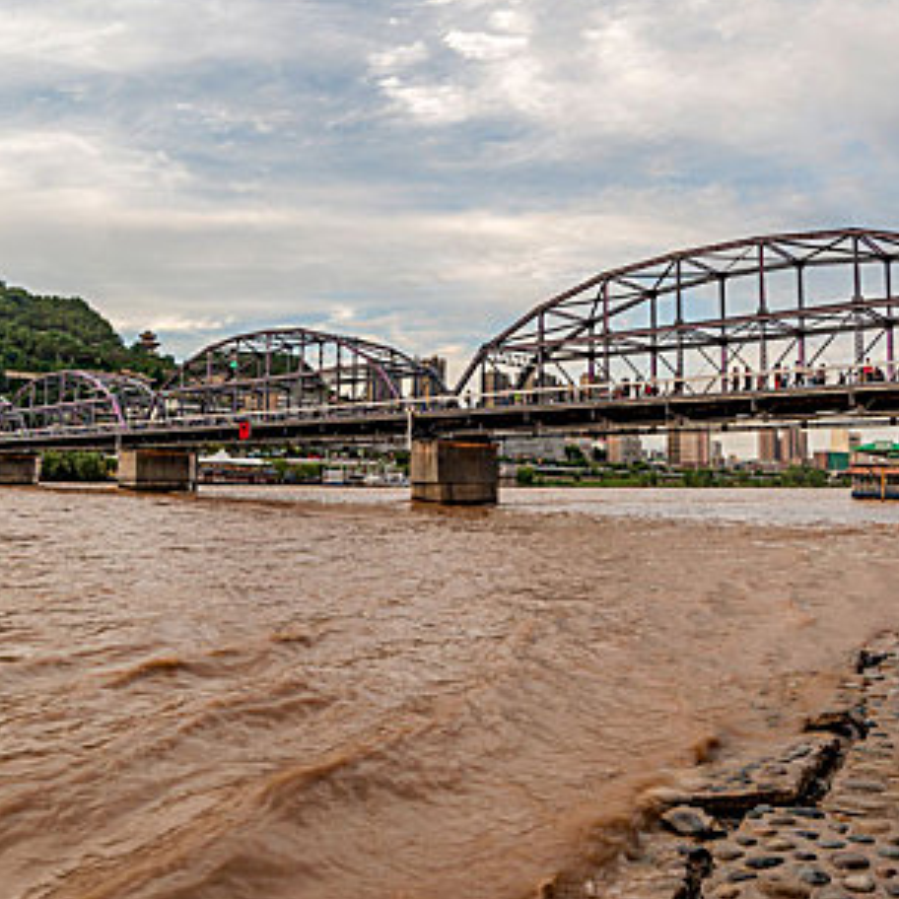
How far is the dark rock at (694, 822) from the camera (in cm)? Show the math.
Edge pixels: (660, 818), (722, 828)
True size ≈ 39.0 cm
Apparent size = √((722 - 660)² + (828 - 818)²) = 63 px
Focal length ≈ 810 px
Depth = focal length · true size / apparent size = 810 · 39.0 / 63 = 501.4 cm
